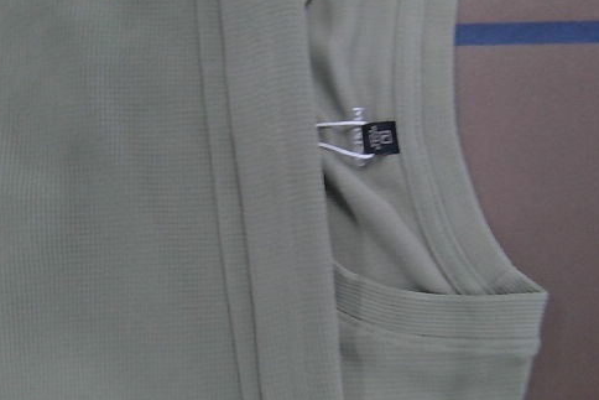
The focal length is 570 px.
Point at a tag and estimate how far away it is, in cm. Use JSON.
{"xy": [380, 140], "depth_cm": 24.8}
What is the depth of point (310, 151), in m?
0.245
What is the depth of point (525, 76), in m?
0.251
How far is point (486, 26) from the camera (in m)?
0.252
